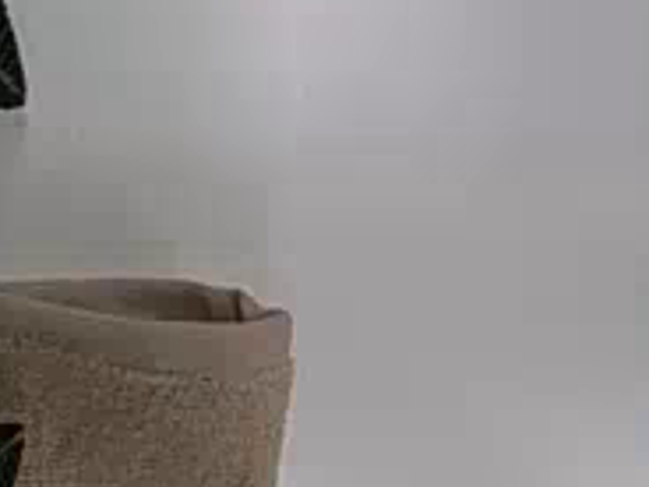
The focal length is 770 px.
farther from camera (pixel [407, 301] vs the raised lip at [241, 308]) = pixel [407, 301]
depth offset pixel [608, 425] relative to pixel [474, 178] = 104 mm
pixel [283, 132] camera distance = 254 mm
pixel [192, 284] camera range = 216 mm
